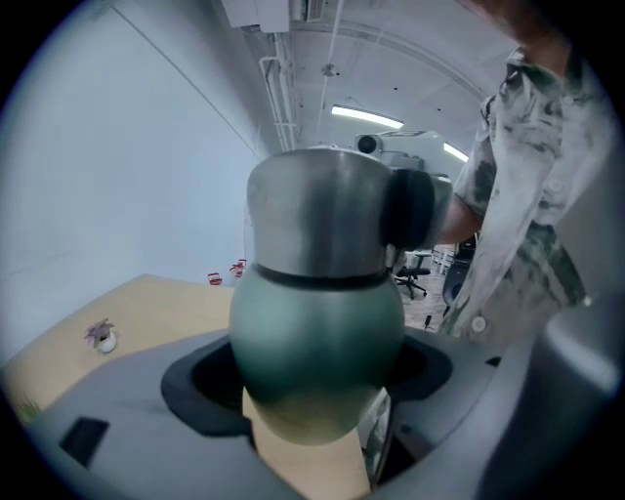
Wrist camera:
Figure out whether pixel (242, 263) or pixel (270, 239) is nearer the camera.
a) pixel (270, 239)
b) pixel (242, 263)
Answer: a)
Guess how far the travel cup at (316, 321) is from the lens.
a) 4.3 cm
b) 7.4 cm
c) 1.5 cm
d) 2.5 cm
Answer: b)
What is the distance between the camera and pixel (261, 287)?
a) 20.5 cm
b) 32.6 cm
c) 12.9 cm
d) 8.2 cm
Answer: d)
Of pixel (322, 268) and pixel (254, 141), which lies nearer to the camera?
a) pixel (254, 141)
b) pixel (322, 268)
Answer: b)
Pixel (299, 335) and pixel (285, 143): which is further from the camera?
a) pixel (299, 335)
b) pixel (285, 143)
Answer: b)
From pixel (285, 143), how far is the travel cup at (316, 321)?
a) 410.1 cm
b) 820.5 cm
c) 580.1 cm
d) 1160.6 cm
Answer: a)
